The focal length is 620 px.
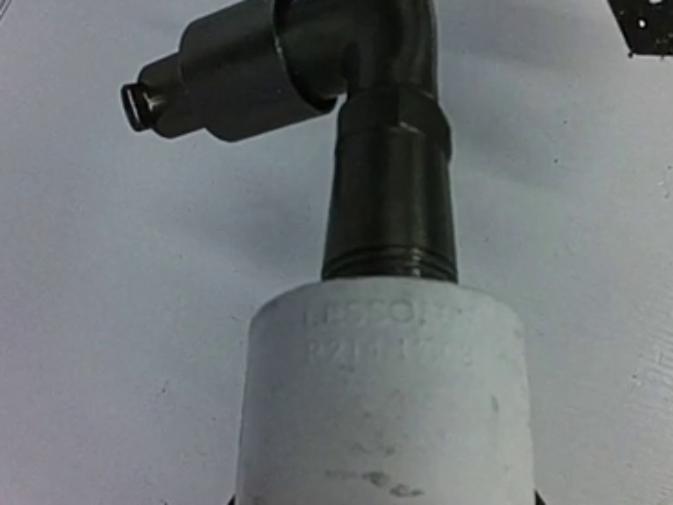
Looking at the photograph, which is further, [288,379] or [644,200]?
[644,200]

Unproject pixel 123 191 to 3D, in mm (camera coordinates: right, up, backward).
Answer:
(-132, 36, -369)

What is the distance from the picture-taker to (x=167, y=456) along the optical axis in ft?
1.03

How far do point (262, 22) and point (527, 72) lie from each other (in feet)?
0.68

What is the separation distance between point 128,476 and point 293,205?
0.18 m

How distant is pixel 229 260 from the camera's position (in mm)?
328

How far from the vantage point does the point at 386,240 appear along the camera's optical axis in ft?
0.28

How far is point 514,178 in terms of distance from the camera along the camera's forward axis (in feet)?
0.91

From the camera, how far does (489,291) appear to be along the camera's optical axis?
27.2 centimetres

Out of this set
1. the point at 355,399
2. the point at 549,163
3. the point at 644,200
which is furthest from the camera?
the point at 549,163

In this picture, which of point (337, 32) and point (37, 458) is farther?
point (37, 458)

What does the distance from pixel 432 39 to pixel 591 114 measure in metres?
0.19

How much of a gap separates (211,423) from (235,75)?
0.23 metres

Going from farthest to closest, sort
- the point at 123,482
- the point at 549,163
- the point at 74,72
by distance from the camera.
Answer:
the point at 74,72 > the point at 123,482 > the point at 549,163

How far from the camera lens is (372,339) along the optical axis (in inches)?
2.62

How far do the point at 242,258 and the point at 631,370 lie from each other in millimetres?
198

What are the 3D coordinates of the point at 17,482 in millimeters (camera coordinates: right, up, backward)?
(-208, -152, -354)

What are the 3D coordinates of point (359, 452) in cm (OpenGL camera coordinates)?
(0.2, -2.1, -6.3)

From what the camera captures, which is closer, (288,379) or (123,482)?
(288,379)

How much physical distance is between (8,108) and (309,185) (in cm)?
28.9

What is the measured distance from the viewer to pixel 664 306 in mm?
240

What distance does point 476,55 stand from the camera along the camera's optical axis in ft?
0.98

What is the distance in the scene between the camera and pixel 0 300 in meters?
0.39
